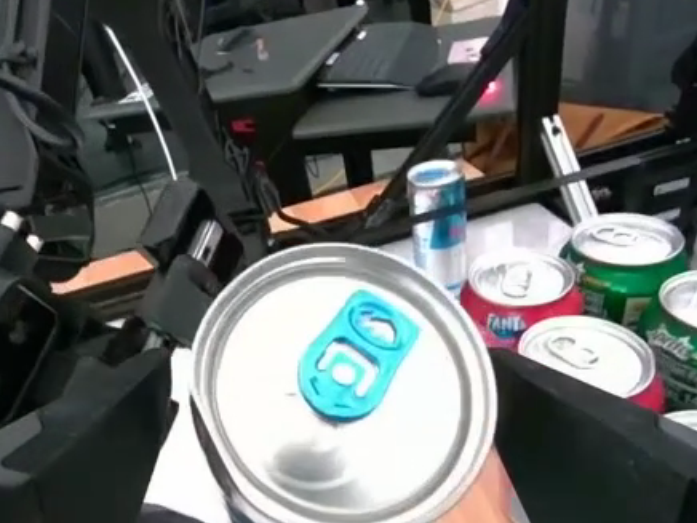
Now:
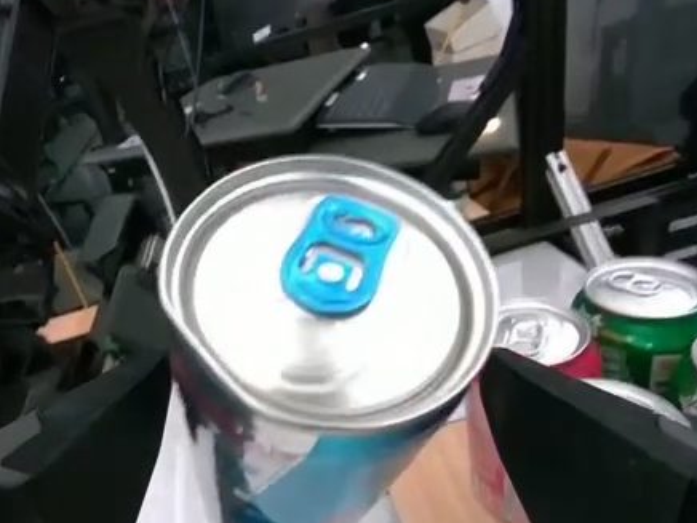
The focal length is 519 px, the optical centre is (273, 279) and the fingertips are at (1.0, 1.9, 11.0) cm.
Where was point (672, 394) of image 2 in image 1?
[640, 329]
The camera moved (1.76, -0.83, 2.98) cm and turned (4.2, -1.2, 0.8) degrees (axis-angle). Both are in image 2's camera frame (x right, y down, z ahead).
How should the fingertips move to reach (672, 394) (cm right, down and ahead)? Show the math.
Match in image 1: (640, 329)
Lens distortion: small
Corrected for the turn = (640, 329) rotated by (-4.2, 1.2, -0.8) degrees = (661, 363)
Parallax in y = 363 - 394 = -31 px
Pixels from centre = 363 - 279 = 84 px
Depth = (focal length · move down - pixels from centre · move ahead) / parallax = (519 · (-0.83) - 84 · 2.98) / (-31) = (-430.77 - 250.32) / (-31) = -681.09 / (-31) = 22.0 cm
Right of the camera ≈ 17.2 cm
Down from the camera ≈ 5.0 cm
From the fingertips = (right, down, depth) - fingertips = (17.2, 5.0, 22.0) - (1.0, 1.9, 11.0) = (16.2, 3.1, 11.0) cm
Between the fingers? no
